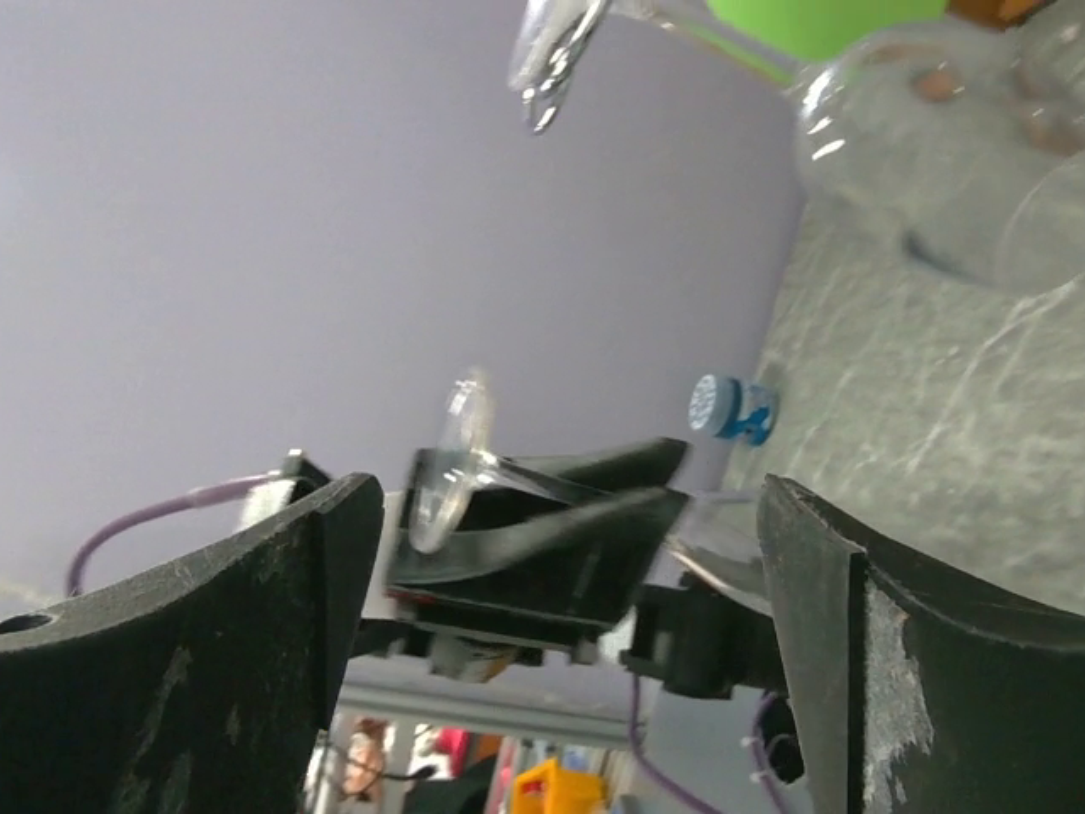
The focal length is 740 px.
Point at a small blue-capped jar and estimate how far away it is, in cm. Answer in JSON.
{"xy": [731, 406], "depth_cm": 74.2}
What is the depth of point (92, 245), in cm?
72.6
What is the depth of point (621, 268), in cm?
80.2
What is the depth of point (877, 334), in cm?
61.6
